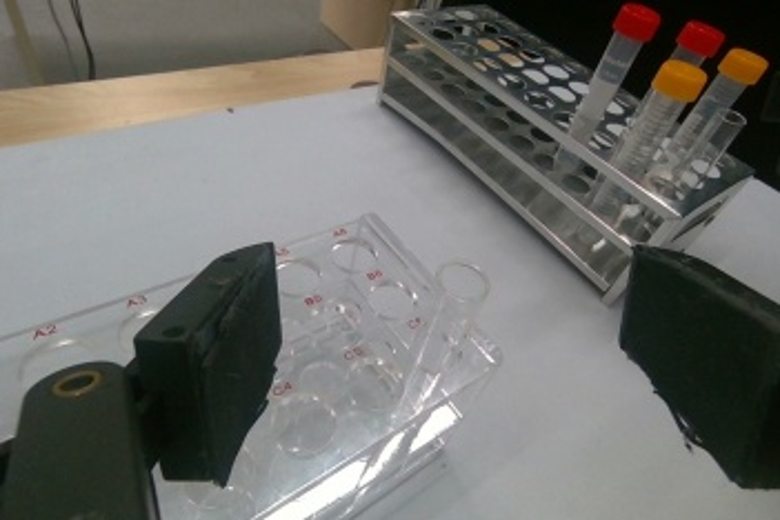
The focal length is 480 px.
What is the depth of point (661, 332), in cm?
8.9
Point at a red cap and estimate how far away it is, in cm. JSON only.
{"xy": [636, 23], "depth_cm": 24.8}
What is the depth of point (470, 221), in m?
0.32
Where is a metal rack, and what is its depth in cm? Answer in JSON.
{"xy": [483, 83], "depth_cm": 30.7}
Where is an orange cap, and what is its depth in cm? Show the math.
Pixel: (678, 83)
Endpoints: (659, 69), (700, 90)
Span in the image = sqrt((700 - 659)^2 + (90 - 69)^2) = 46 px
Real span ≈ 2.1 cm
Distance from the camera = focal length * real span / span in the image = 480 * 2.1 / 46 = 21.9 cm
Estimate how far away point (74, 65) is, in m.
1.55
